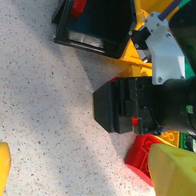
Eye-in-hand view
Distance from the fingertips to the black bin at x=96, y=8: 35.3 centimeters.
